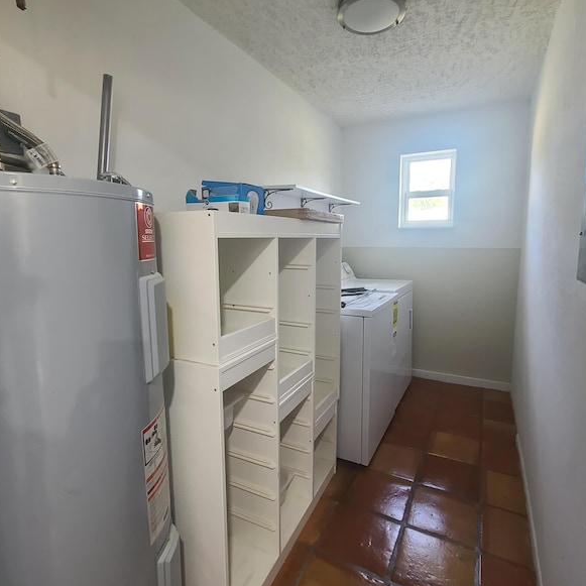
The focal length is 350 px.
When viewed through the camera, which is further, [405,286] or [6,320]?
[405,286]

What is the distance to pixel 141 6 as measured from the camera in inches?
53.8

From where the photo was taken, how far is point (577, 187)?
1.10 metres

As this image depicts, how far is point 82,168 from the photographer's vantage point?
1205 millimetres

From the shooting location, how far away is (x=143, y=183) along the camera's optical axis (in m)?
1.43

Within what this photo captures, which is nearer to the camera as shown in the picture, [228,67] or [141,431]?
[141,431]

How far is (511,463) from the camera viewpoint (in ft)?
6.96

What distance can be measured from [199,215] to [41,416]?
61 centimetres

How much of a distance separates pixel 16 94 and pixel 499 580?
245 cm

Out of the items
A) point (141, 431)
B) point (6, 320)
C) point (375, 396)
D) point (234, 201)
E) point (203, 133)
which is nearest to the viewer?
point (6, 320)

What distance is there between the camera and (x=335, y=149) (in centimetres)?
328

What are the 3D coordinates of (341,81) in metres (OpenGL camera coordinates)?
(0.33, 1.46, -2.35)

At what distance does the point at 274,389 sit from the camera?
134cm

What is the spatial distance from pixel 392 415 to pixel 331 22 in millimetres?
2532

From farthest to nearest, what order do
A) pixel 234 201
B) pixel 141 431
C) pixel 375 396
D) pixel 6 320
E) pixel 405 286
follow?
pixel 405 286 > pixel 375 396 > pixel 234 201 > pixel 141 431 > pixel 6 320

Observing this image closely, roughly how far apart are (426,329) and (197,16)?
2925mm

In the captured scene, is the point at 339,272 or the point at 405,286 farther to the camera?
the point at 405,286

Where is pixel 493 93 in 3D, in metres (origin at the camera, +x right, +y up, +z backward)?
(1.54, 1.53, -2.59)

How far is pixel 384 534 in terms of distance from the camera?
164 centimetres

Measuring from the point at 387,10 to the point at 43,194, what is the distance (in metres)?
1.65

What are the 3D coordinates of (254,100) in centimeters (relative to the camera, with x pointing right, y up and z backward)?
(-23, 116, -207)

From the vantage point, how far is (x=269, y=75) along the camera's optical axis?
86.3 inches

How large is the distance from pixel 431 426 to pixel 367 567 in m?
1.30
